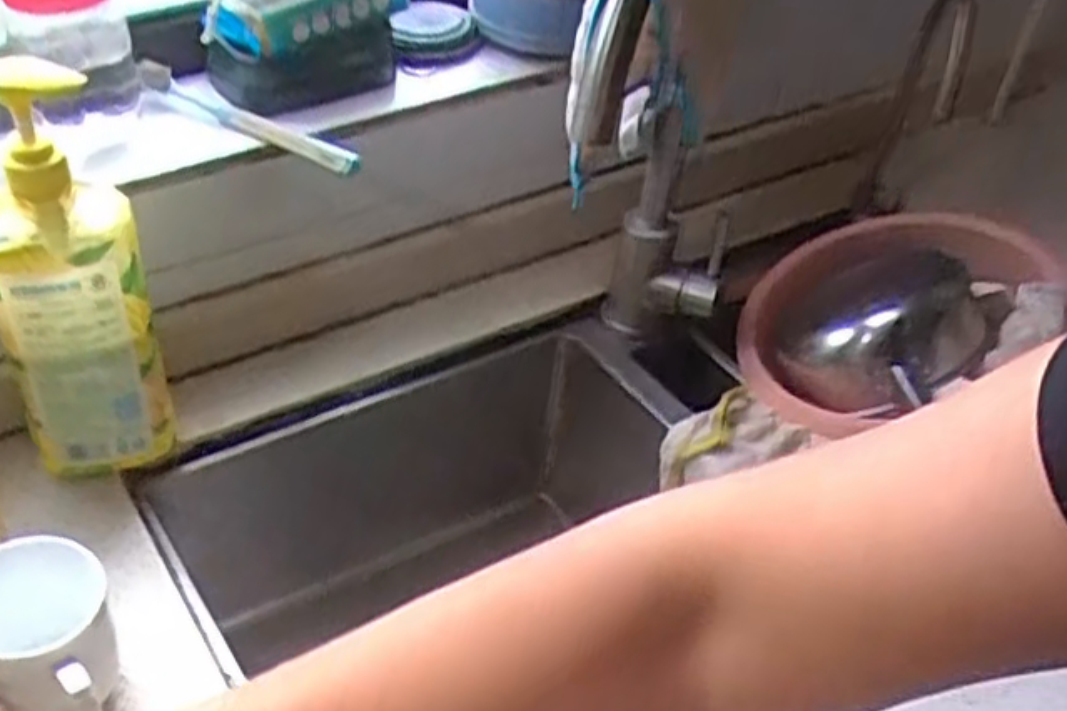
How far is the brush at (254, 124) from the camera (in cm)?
71.6
